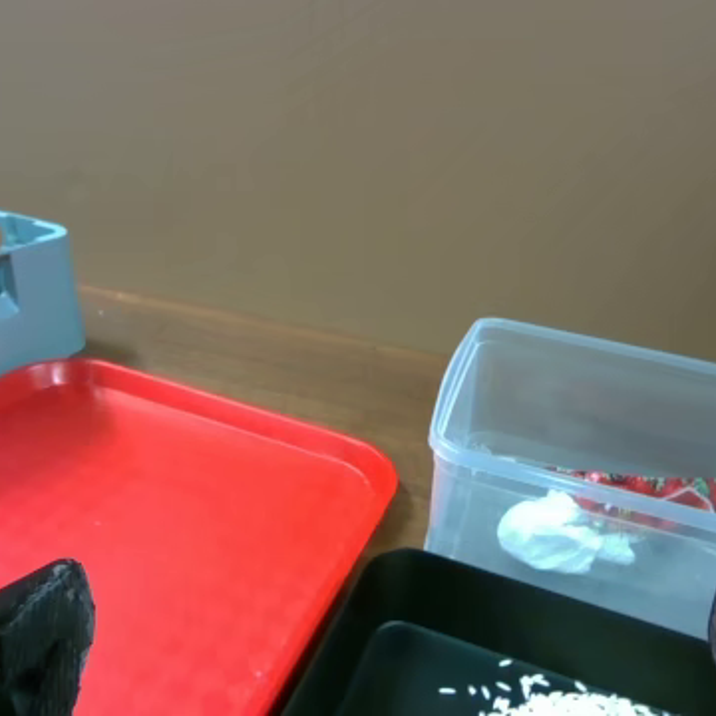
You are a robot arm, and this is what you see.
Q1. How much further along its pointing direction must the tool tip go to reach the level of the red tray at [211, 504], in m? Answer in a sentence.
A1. Looking down the gripper's axis, the fingertips are behind the red tray at [211, 504] by 0.243m.

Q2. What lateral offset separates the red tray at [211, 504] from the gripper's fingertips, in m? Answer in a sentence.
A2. Taken left-right from the claw, the red tray at [211, 504] is located 0.116m to the left.

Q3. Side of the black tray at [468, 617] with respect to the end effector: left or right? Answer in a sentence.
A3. With the gripper as reference, the black tray at [468, 617] sits to the right.

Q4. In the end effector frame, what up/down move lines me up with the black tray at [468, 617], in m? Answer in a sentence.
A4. According to the wrist camera, the black tray at [468, 617] sits relative to the claw's center line at 0.179m down.

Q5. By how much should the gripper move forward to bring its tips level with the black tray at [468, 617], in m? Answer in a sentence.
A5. For the fingertips to be even with the black tray at [468, 617], the arm must advance 0.165m.

